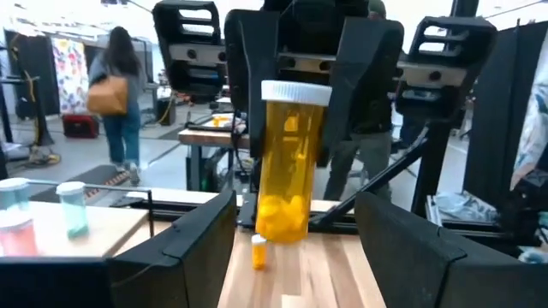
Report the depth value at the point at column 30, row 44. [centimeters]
360.1cm.
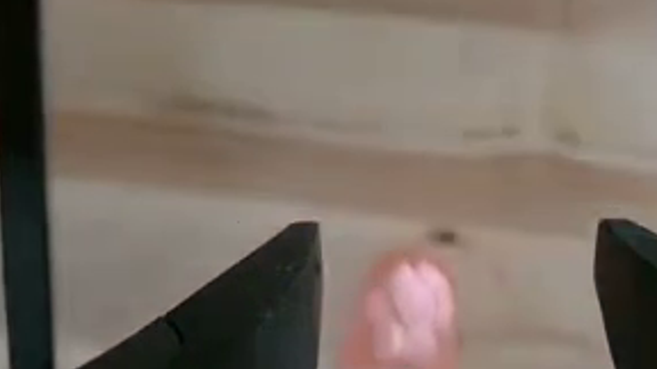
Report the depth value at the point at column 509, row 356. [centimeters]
17.7cm.
